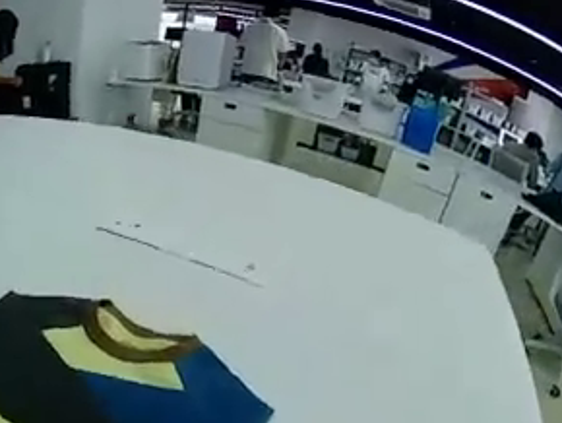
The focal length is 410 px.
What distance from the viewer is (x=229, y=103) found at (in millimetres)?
2462

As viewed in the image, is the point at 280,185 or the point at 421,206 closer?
the point at 280,185

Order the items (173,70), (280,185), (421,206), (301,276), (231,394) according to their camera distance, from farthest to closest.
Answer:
1. (173,70)
2. (421,206)
3. (280,185)
4. (301,276)
5. (231,394)

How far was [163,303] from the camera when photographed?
1.526 feet

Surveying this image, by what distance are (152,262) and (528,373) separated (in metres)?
0.603

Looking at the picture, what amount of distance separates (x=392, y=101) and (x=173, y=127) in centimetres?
179.9

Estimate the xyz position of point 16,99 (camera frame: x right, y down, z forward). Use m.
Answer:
(-1.775, -0.932, 2.414)

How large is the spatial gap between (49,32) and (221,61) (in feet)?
4.286

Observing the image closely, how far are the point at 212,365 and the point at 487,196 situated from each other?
2.208 meters

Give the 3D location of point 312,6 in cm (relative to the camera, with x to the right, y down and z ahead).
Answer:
(63.2, -330.6, 595.5)

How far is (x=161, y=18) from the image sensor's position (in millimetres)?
3257

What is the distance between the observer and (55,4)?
7.857 ft

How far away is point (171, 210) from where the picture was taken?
28.04 inches

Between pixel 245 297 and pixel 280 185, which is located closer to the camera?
pixel 245 297

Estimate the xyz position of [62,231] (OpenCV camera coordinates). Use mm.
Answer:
(-333, 17, 570)

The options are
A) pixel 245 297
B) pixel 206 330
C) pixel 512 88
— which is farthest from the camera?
pixel 512 88

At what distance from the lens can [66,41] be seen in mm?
2463

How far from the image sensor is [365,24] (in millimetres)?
5844

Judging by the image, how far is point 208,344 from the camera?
417 millimetres

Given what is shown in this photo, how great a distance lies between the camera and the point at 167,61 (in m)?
2.659

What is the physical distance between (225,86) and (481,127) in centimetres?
437.7

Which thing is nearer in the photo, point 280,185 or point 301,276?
point 301,276

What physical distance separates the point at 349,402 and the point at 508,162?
3.506m
